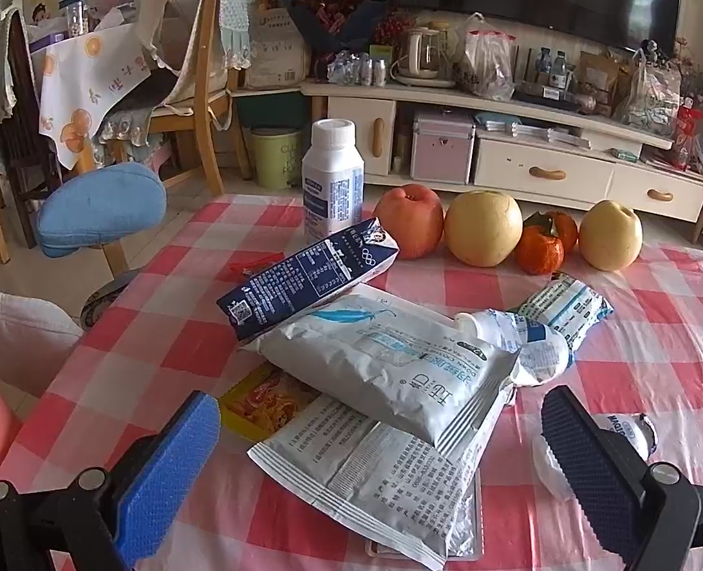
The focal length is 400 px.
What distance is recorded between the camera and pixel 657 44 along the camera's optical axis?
107.0cm

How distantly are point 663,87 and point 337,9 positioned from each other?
49.90 inches

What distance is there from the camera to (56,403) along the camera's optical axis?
0.812ft

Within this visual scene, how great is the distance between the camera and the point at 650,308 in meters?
0.341

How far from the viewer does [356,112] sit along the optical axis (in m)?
1.323

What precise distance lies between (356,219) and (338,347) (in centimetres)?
21.4

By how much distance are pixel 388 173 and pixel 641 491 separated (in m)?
1.464

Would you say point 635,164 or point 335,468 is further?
point 635,164

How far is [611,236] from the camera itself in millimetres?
366

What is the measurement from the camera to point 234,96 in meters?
1.427

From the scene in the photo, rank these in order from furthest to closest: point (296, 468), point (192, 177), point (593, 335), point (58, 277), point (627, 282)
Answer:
point (192, 177) > point (58, 277) > point (627, 282) > point (593, 335) > point (296, 468)

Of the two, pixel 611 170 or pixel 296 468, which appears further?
pixel 611 170

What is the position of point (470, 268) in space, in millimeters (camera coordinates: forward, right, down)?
(399, 124, -18)

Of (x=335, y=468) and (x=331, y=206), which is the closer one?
(x=335, y=468)

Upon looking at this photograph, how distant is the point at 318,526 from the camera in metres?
0.196

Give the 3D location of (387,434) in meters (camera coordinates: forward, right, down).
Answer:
(0.179, 0.016, 0.071)

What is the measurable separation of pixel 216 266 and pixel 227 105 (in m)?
1.281

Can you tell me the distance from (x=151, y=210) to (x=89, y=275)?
0.738m

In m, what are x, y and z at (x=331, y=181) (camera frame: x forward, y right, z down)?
(0.353, -0.019, -0.094)

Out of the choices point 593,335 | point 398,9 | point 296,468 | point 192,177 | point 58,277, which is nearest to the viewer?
point 296,468

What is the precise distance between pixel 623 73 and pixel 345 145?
5.037 feet

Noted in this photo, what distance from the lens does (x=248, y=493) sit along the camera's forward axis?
21.1cm

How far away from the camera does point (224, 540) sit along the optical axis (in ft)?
0.606
